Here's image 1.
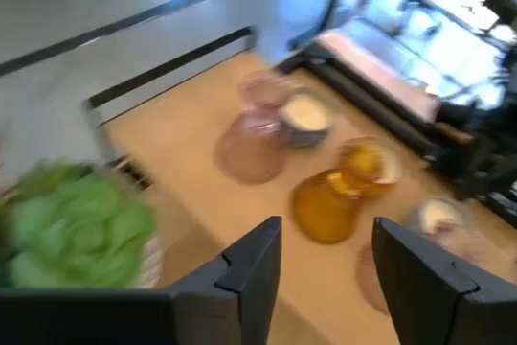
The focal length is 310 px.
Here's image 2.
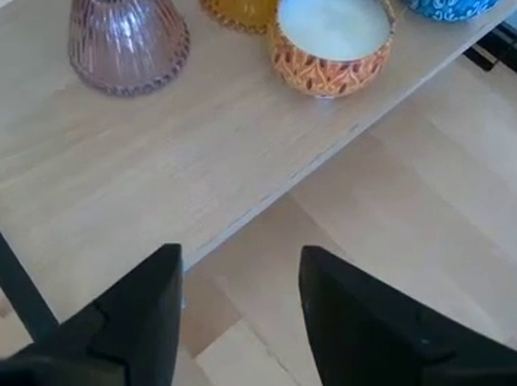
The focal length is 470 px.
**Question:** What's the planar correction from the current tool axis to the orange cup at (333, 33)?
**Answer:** Shift it 5.2 centimetres right and 4.6 centimetres up.

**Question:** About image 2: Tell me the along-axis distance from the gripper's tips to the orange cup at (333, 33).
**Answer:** 14.4 centimetres forward.

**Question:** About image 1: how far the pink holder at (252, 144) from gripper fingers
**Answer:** It's 18.2 centimetres.

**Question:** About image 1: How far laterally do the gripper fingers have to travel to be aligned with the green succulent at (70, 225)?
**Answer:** Just about 17.8 centimetres left.

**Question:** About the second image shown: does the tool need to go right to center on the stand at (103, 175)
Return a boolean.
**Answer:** false

